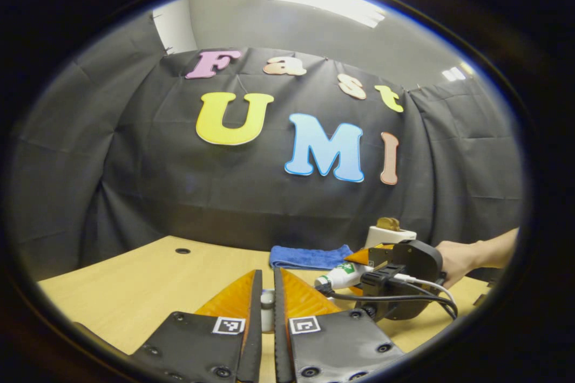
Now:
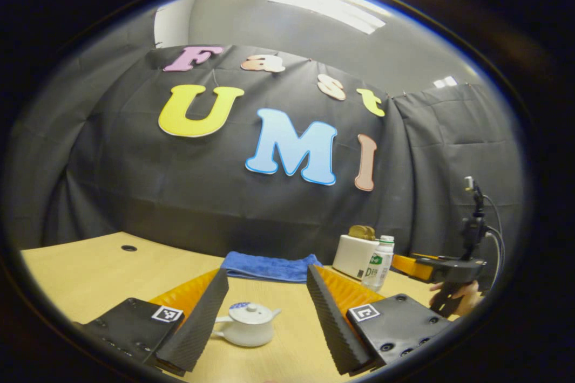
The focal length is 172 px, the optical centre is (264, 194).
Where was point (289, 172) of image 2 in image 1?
[323, 172]
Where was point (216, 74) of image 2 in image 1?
[242, 80]
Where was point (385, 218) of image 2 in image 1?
[409, 209]
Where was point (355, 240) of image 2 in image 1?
[382, 231]
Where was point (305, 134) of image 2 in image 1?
[334, 136]
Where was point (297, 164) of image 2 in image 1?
[330, 165]
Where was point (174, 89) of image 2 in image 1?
[204, 97]
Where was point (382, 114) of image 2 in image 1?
[401, 109]
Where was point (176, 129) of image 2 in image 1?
[216, 138]
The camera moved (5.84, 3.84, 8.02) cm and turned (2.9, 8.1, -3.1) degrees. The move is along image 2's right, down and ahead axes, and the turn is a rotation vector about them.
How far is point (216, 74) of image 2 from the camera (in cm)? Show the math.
In image 1: (242, 80)
Lens distortion: too large to triangulate
Depth by eye: about 64.3 cm
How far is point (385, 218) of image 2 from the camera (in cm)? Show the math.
In image 1: (409, 209)
Lens distortion: too large to triangulate
Depth by eye: about 73.4 cm
